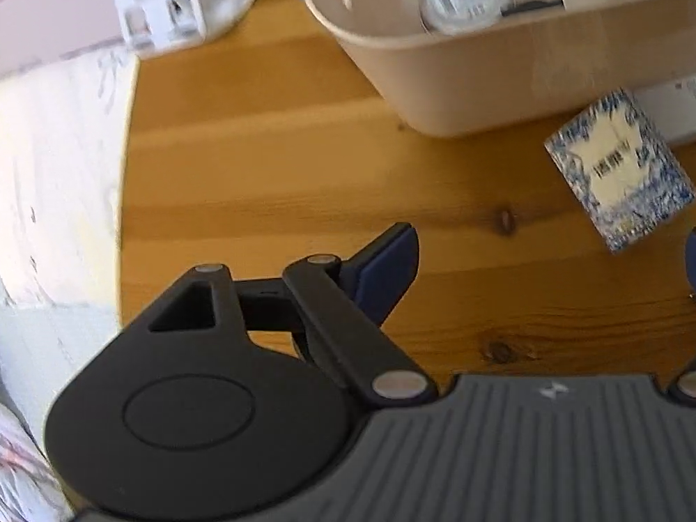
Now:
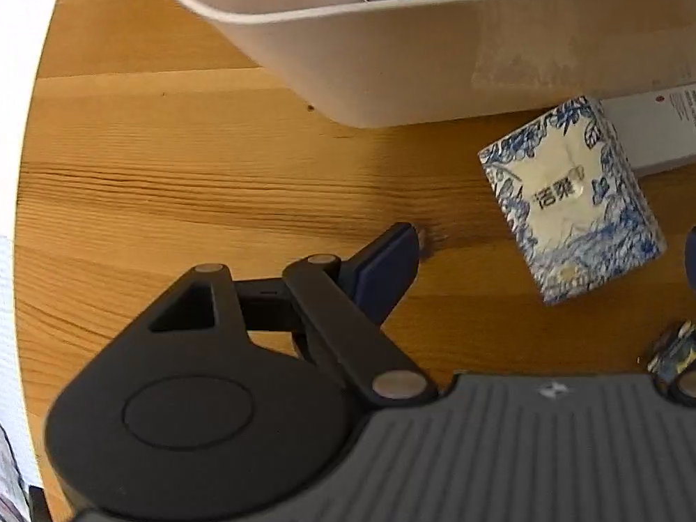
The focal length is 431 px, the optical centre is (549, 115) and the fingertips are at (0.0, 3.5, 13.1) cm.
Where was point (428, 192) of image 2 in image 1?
[507, 180]
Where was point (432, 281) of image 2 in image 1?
[518, 250]
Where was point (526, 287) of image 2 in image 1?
[594, 244]
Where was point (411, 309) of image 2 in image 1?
[503, 276]
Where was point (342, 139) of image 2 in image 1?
[430, 148]
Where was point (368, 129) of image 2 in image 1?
[454, 136]
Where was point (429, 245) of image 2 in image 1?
[512, 223]
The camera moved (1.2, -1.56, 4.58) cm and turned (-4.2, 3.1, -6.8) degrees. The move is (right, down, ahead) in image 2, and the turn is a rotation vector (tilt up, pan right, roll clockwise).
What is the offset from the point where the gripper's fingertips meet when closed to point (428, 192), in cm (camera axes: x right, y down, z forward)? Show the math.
In image 1: (507, 180)
Lens distortion: too large to triangulate
Depth by eye ≈ 15.2 cm
Right of the camera ≈ -4.5 cm
Down from the camera ≈ 2.8 cm
From the fingertips = (right, down, depth) - fingertips = (-4.5, 2.8, 15.2) - (0.0, 3.5, 13.1) = (-4.5, -0.7, 2.1) cm
Between the fingers? no
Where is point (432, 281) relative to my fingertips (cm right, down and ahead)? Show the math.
In image 1: (518, 250)
Lens distortion: too large to triangulate
Depth by eye ≈ 14.5 cm
Right of the camera ≈ -4.3 cm
Down from the camera ≈ 6.1 cm
From the fingertips = (right, down, depth) - fingertips = (-4.3, 6.1, 14.5) - (0.0, 3.5, 13.1) = (-4.3, 2.6, 1.4) cm
Between the fingers? no
